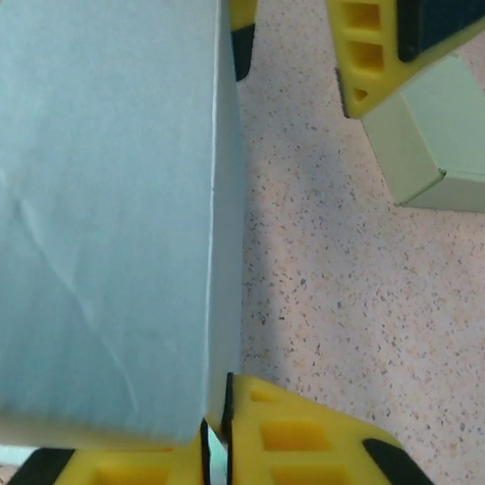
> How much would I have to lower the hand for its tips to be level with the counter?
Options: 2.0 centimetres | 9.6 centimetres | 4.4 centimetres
9.6 centimetres
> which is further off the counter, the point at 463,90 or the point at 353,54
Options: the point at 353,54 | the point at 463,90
the point at 353,54
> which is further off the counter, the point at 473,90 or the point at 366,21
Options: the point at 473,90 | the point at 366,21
the point at 366,21
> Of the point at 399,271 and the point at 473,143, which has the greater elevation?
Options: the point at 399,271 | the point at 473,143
the point at 473,143
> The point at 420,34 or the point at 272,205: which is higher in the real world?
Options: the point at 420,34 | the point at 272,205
the point at 420,34
